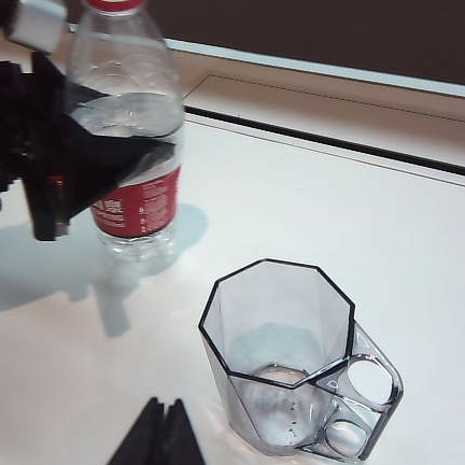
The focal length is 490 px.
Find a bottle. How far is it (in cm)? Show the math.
Pixel: (120, 58)
Edge pixels: (72, 116), (183, 116)
Size in the image = 183 - 72 = 111 px
Actual size: about 6.6 cm
Distance from the camera = focal length * actual size / size in the image = 490 * 6.6 / 111 = 29.1 cm
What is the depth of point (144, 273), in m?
0.422
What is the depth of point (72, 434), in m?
0.326
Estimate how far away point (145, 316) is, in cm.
38.9
